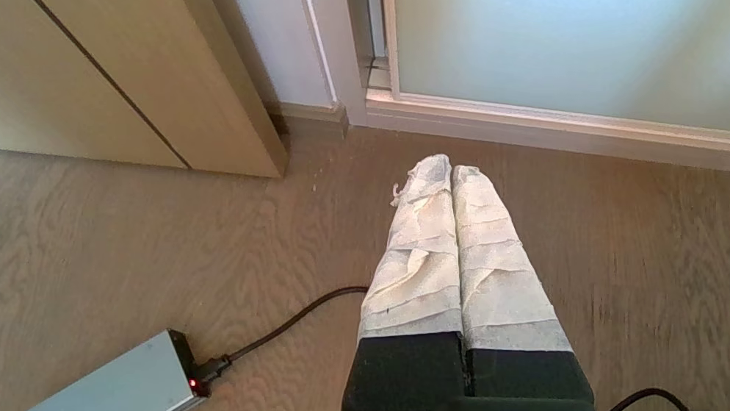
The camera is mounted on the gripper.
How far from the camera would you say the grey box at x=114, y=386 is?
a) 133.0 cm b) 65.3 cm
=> b
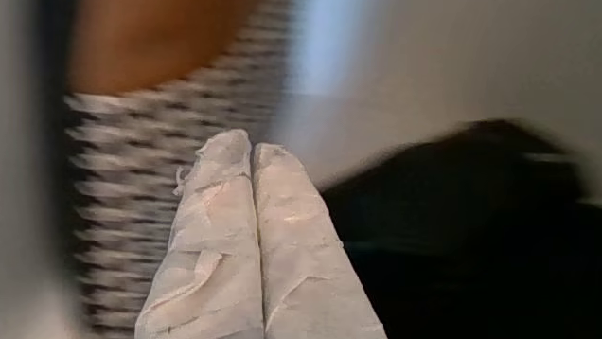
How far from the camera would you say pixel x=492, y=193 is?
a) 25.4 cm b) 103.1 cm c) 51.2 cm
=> c
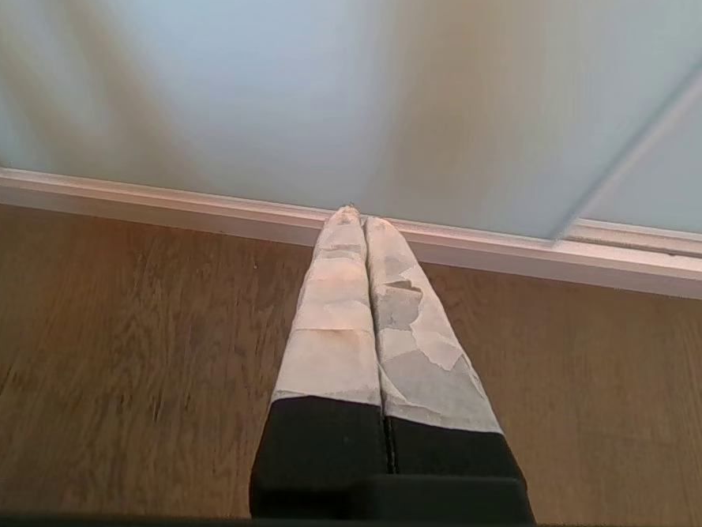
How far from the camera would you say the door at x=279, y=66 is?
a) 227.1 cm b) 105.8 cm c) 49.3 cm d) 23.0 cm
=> c
